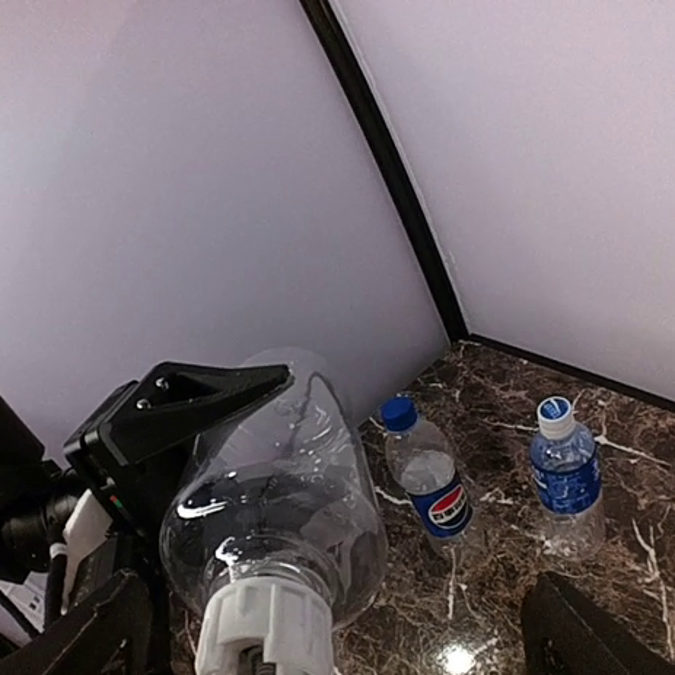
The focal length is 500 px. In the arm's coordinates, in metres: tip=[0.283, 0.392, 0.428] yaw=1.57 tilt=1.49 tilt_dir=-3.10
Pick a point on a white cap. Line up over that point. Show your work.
White cap: pixel (556, 411)
Where the gripper would land: below the picture
Gap right in the picture ≈ 0.105 m
Gap up in the picture ≈ 0.252 m
Picture right, in the arm's axes = (cos(yaw), sin(yaw)) = (cos(1.57), sin(1.57)) = (0.001, 1.000)
Picture up, in the arm's axes = (-sin(yaw), cos(yaw)) = (-1.000, 0.001)
Move = gap right × picture right + gap up × picture up = 0.105 × (0.001, 1.000) + 0.252 × (-1.000, 0.001) = (-0.252, 0.105) m
Target = tip + move = (0.283, 0.392) + (-0.252, 0.105) = (0.031, 0.497) m
Length of the move = √((-0.252)² + 0.105²) = 0.273 m
Lined up before the move (within 0.02 m)? 0.273 ≥ 0.02, so no
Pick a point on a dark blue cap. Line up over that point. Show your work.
Dark blue cap: pixel (400, 414)
Where the gripper would land: below the picture
Gap right in the picture ≈ -0.022 m
Gap up in the picture ≈ 0.289 m
Picture right, in the arm's axes = (cos(yaw), sin(yaw)) = (cos(1.57), sin(1.57)) = (0.001, 1.000)
Picture up, in the arm's axes = (-sin(yaw), cos(yaw)) = (-1.000, 0.001)
Move = gap right × picture right + gap up × picture up = -0.022 × (0.001, 1.000) + 0.289 × (-1.000, 0.001) = (-0.289, -0.022) m
Target = tip + move = (0.283, 0.392) + (-0.289, -0.022) = (-0.006, 0.370) m
Length of the move = √((-0.289)² + (-0.022)²) = 0.290 m
Lined up before the move (within 0.02 m)? 0.290 ≥ 0.02, so no
